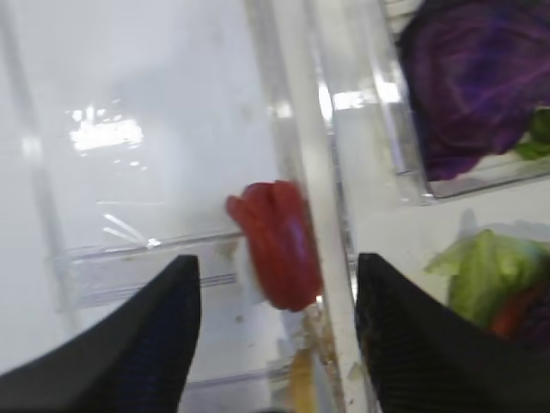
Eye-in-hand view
The axial distance from the jaws to the purple cabbage @ (476, 56) is 16.1 centimeters.
